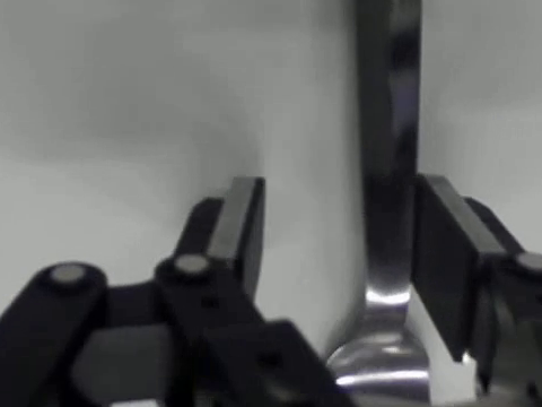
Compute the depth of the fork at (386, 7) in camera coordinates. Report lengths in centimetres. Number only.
15.5
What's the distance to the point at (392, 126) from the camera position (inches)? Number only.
6.4
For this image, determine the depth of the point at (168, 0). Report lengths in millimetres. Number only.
153
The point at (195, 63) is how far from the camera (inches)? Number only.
6.2
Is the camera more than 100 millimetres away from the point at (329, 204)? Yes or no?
Yes
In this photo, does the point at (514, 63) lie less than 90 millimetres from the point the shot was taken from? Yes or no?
No
